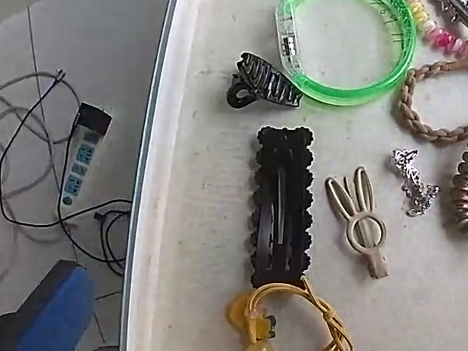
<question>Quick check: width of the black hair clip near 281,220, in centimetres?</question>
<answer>2.8</answer>
